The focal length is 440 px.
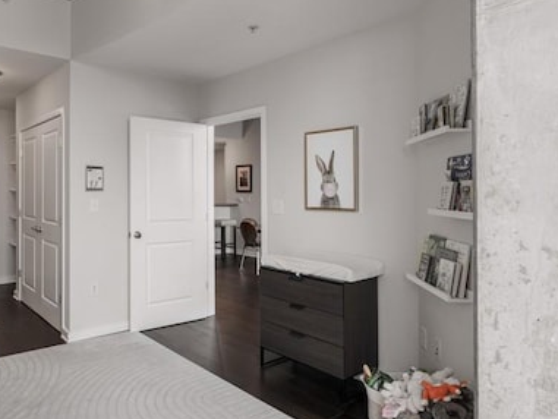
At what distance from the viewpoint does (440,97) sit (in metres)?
2.46

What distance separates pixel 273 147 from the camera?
147 inches

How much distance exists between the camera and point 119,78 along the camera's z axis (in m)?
3.83

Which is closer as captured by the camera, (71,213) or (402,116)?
(402,116)

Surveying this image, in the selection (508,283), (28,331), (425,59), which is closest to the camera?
(508,283)

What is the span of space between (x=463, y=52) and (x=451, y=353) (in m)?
1.50

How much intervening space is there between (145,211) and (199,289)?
99cm

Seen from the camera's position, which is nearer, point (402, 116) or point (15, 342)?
point (402, 116)

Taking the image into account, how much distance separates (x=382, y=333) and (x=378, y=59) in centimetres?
181

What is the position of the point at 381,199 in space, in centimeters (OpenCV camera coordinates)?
(66, -7, 304)

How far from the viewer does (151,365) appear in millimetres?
3198

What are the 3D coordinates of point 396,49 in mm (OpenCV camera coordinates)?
(729, -1031, 2906)

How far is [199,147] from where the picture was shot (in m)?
4.41

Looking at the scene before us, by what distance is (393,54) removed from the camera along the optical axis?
2.92 metres

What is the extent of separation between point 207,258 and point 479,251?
10.8ft

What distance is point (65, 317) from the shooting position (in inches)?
144

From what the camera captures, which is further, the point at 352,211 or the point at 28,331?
the point at 28,331

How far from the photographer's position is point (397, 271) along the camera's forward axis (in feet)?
9.75

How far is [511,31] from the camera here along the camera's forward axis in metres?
1.39

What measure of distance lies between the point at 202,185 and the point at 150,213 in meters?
0.65

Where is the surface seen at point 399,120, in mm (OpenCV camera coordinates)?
(741, -569, 2911)

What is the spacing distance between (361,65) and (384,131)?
20.0 inches

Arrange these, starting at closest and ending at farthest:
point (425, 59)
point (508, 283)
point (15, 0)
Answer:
point (508, 283) < point (425, 59) < point (15, 0)
